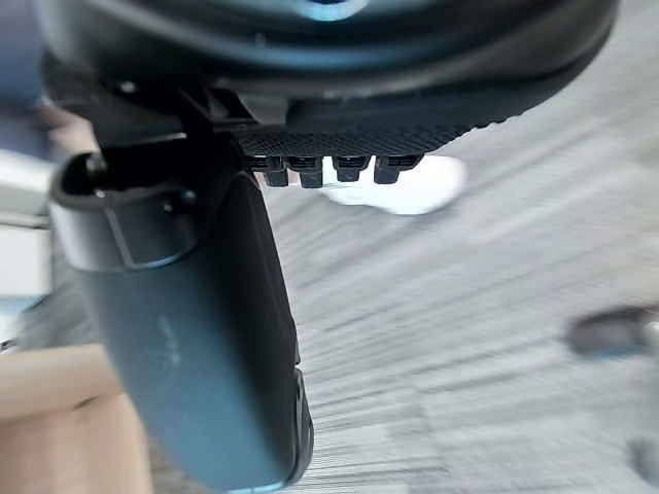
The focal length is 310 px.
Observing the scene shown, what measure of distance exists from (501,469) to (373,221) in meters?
0.52

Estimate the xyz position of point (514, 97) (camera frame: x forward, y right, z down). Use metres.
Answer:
(0.055, 0.032, -0.027)

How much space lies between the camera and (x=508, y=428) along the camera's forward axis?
538 mm

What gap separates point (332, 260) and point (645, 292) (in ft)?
1.86

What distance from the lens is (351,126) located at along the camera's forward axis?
0.06m

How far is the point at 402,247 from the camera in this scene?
26.41 inches

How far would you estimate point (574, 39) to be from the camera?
1.93 inches

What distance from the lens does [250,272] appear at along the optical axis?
0.06 meters

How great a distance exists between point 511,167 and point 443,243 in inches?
7.08

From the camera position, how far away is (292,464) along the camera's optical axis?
68 millimetres

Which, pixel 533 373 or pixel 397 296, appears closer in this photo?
pixel 533 373

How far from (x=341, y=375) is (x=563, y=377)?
0.43m

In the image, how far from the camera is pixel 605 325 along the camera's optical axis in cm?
47.5

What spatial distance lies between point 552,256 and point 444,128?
0.57 metres

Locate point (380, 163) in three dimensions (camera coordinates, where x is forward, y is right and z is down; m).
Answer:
(0.122, 0.018, -0.034)

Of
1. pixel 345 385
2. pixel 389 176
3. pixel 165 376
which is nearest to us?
pixel 165 376

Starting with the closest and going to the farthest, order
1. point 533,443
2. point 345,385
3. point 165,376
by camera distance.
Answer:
point 165,376, point 533,443, point 345,385

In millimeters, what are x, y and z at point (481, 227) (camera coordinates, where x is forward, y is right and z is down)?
(582, 274, -42)

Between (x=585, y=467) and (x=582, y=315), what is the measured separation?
0.772 feet

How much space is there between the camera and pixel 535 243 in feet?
1.75

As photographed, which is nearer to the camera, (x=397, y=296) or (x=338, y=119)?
(x=338, y=119)

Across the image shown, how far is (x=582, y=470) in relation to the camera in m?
0.48

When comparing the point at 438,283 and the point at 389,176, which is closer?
the point at 389,176
